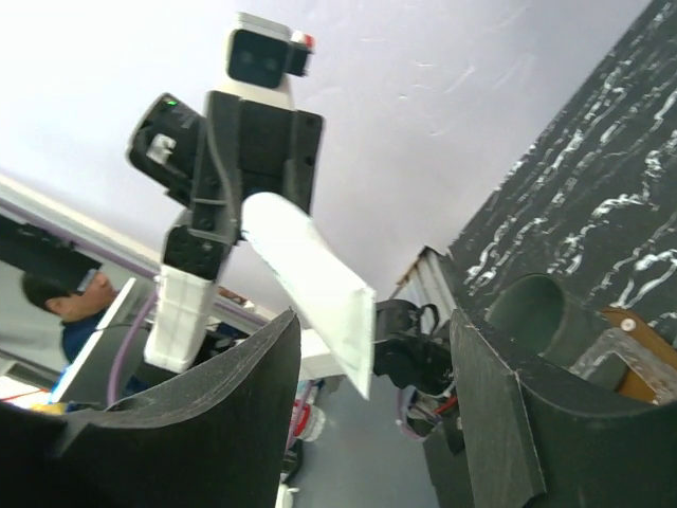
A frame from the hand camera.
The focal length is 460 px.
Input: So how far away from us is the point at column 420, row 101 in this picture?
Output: 742 mm.
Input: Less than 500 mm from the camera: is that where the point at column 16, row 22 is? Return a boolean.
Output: False
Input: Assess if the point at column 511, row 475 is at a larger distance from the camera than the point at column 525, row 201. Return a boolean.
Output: False
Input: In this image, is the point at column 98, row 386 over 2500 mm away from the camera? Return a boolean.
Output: False
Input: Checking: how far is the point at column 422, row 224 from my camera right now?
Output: 840 mm.
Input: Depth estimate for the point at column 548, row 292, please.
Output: 377 mm.
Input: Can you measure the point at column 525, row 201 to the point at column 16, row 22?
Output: 766 mm.
